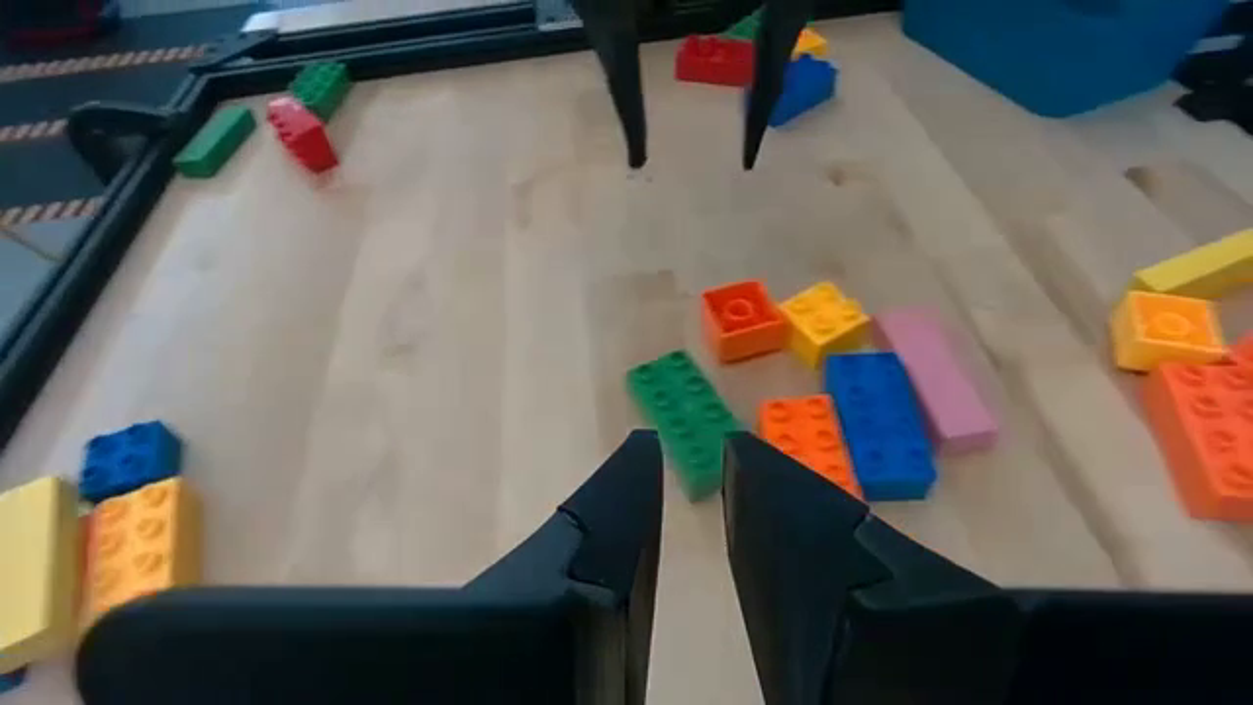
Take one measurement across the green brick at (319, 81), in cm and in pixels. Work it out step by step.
Physical size ≈ 3.9 cm
Endpoints: (304, 69), (342, 100)
Size in the image = √((342 − 304)² + (100 − 69)²) = 49 px
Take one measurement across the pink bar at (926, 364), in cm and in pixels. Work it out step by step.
Physical size ≈ 7.6 cm
Endpoints: (895, 309), (974, 449)
Size in the image = √((974 − 895)² + (449 − 309)²) = 161 px
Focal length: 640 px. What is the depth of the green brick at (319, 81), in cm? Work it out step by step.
Distance from the camera = focal length × physical size ÷ size in the image = 640 × 3.9 ÷ 49 = 50.9 cm
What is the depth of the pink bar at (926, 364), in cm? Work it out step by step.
Distance from the camera = focal length × physical size ÷ size in the image = 640 × 7.6 ÷ 161 = 30.2 cm
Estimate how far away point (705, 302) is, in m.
0.309
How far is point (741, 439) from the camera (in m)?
0.102
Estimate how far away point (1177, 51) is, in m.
0.411
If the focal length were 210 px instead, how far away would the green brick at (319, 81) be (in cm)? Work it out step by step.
Distance from the camera = focal length × physical size ÷ size in the image = 210 × 3.9 ÷ 49 = 16.7 cm
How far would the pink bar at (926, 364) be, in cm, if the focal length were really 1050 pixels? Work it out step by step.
Distance from the camera = focal length × physical size ÷ size in the image = 1050 × 7.6 ÷ 161 = 49.6 cm
